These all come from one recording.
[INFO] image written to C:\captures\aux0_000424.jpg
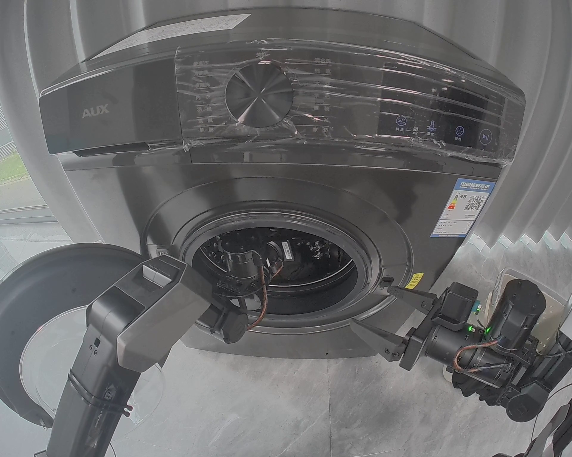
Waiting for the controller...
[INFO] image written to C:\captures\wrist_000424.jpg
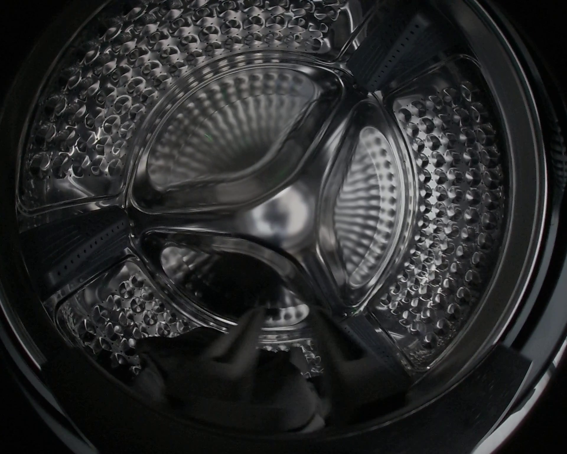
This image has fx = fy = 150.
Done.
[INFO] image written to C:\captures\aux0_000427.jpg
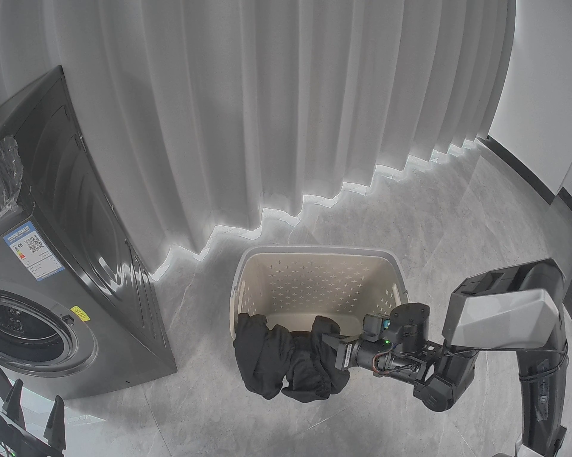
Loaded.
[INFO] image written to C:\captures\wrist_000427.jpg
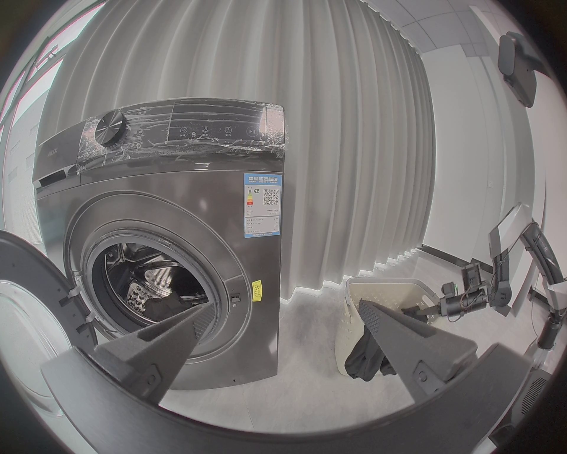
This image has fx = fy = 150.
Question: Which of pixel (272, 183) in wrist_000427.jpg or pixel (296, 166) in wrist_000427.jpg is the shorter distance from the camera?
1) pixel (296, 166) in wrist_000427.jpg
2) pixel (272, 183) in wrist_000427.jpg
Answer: 2

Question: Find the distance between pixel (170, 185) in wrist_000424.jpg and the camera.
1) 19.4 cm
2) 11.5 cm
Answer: 1

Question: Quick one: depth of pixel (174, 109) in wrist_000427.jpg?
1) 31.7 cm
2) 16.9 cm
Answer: 2

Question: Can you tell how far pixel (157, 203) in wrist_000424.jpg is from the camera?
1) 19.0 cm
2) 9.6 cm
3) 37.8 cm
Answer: 1

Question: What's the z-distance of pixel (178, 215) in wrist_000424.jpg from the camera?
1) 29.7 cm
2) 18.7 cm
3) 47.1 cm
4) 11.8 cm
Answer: 2

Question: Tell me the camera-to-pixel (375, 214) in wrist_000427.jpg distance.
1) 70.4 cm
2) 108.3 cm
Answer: 2

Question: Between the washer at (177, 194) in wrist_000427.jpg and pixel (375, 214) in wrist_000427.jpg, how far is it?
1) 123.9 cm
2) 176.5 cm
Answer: 1

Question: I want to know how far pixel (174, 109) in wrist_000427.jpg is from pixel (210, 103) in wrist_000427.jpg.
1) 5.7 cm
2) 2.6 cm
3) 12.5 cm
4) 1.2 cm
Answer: 1

